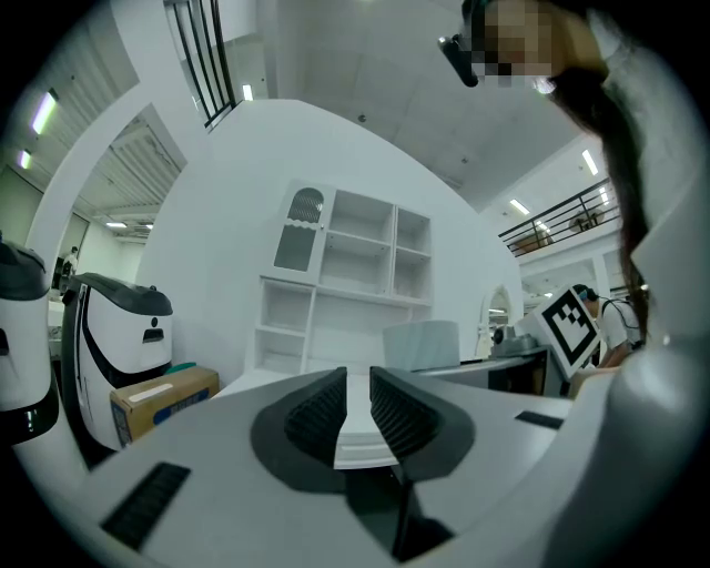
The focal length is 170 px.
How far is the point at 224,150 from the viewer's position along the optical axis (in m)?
1.131

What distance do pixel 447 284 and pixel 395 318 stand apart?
56.9 cm

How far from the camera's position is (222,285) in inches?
36.99

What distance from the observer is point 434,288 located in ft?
3.232

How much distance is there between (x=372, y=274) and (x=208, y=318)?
1159 mm

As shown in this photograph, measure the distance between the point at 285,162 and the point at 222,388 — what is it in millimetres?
1800

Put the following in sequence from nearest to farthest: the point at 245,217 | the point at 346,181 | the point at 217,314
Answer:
the point at 217,314 → the point at 245,217 → the point at 346,181

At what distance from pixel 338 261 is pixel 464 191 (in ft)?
18.651

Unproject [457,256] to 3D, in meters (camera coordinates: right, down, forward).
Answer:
(0.933, -0.255, 1.390)

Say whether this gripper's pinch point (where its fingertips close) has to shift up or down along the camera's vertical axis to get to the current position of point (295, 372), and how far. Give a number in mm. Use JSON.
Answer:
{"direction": "down", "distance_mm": 443}

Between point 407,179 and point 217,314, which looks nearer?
point 217,314

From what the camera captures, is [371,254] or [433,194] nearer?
[371,254]

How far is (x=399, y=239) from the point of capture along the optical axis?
1.265 metres

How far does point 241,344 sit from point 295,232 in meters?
0.766

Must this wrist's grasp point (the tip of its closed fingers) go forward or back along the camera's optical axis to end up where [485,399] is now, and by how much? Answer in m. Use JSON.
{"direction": "back", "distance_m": 0.059}

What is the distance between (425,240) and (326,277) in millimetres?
734

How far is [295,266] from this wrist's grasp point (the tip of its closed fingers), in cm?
79.1

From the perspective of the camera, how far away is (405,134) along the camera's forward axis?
3.399 meters

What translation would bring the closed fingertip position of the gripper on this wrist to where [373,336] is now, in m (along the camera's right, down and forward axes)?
(0.109, 0.299, 0.984)

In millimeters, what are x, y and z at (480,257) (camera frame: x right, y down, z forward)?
(1278, -273, 1471)

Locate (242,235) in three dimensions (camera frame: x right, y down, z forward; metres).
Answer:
(-0.804, -0.347, 1.029)

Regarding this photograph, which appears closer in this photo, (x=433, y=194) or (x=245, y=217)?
(x=245, y=217)

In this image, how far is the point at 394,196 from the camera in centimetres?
135.8

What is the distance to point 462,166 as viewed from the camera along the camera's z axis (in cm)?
384.0

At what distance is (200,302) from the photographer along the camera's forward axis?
34.73 inches

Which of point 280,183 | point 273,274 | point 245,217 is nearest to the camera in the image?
point 273,274

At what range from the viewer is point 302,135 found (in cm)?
131.3
